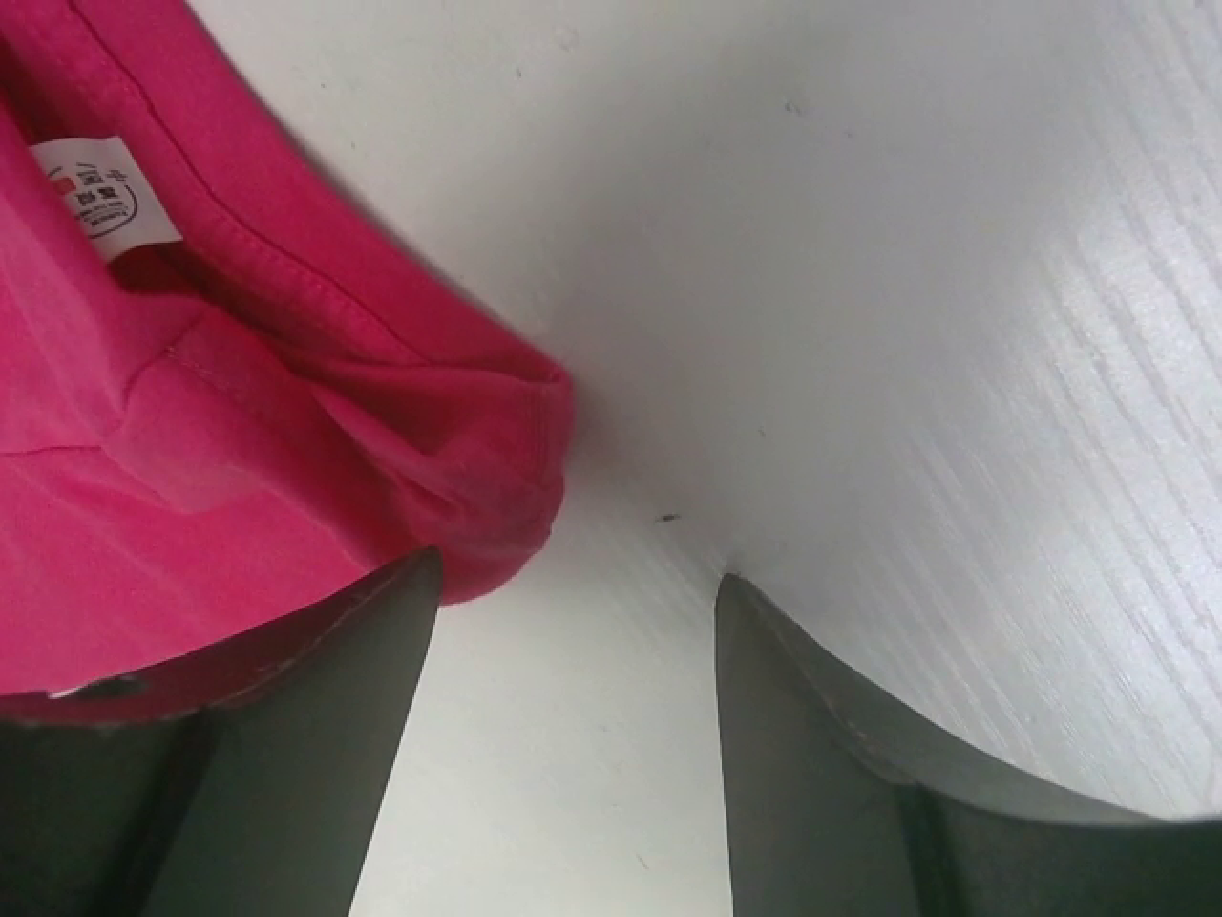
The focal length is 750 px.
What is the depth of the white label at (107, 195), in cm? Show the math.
Physical size ≈ 2.3 cm
Edge pixels: (71, 137), (140, 248)
Apparent size = √((140 − 71)² + (248 − 137)²) = 131 px
Distance = focal length × physical size / apparent size = 750 × 2.3 / 131 = 13.2 cm
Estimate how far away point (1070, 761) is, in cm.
14.5
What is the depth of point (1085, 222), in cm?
9.4
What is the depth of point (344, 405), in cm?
13.7
